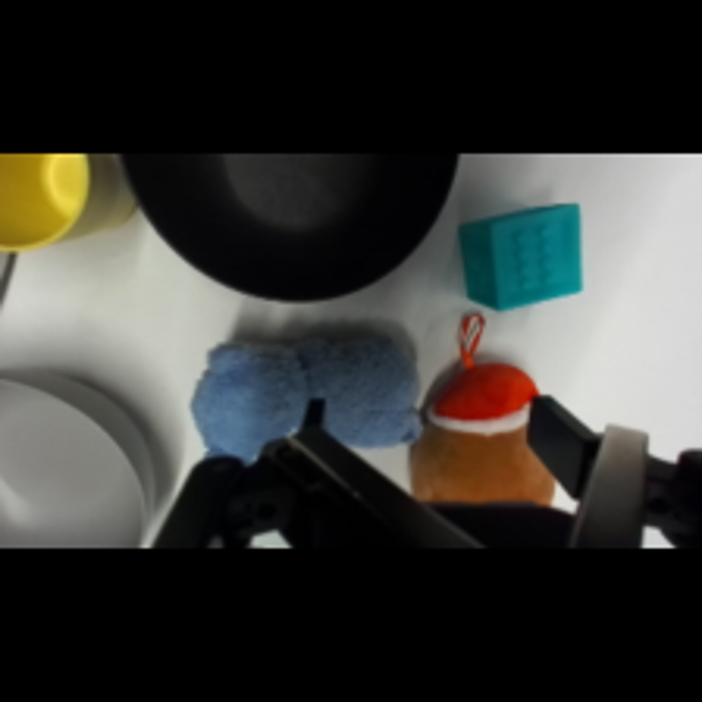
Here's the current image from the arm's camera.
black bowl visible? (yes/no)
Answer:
yes
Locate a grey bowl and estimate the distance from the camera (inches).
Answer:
[70, 455], 11.1 inches
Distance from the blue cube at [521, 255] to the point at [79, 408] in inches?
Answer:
10.8
